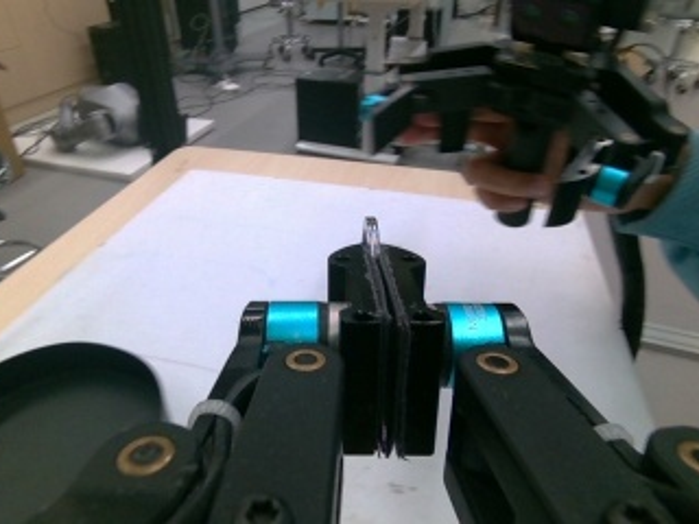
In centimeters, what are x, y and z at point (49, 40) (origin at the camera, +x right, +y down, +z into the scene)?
(-172.7, -127.6, 261.9)

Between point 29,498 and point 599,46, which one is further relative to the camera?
point 29,498

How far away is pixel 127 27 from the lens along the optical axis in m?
1.226

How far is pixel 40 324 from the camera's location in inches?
15.42

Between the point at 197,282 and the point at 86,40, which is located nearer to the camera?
the point at 197,282

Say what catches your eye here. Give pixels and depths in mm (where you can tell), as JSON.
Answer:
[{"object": "thin metal ring", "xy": [370, 234]}, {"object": "white desk", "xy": [223, 263], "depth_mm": 469}]

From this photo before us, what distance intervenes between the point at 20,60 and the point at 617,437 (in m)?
3.234

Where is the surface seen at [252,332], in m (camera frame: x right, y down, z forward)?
(-0.018, 0.013, 0.085)

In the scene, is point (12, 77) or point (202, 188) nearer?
point (202, 188)

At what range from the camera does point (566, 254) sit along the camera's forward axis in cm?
49.5

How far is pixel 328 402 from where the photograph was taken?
6.2 centimetres

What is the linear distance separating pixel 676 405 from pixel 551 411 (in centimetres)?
142.0

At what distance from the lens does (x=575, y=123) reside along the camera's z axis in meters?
0.237

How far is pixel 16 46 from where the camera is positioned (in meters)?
2.439

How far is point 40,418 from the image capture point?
0.316m

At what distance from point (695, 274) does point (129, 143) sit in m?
2.342

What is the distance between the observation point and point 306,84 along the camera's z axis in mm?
2131

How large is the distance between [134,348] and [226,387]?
343 mm
